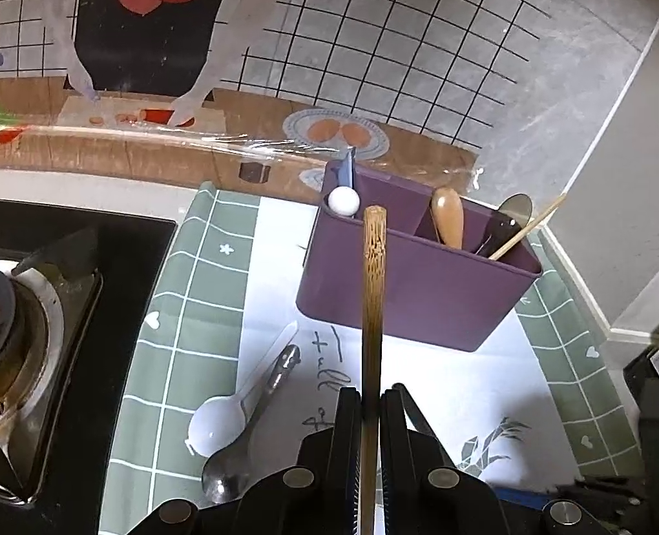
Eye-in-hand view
(1) In this image, which is closer: the metal spoon at [243, 454] or the green-and-white mat at [185, 273]?
Solution: the metal spoon
(2) 50 cm — is the purple utensil holder at [405, 286] closer than that to the camera?
Solution: yes
(3) Estimate the distance from the camera to the surface at [251, 139]. I need it in cm.
Solution: 41.4 cm
(4) How far away does the white plastic spoon at [230, 415] sit from the point where this was shot, in cm?
Solution: 25.0 cm
(5) Please report the distance between the lens and the surface at [105, 486]. I need it in cm.
Solution: 18.3 cm
(6) closest to cam between the surface at [177, 341] and the surface at [651, 446]?
Solution: the surface at [651, 446]
(7) Ranking the surface at [152, 462] and the surface at [514, 88] by distance from the camera, which comes out farther?
Solution: the surface at [514, 88]
(8) The surface at [652, 112] closer than 10 cm to the lens?
Solution: no
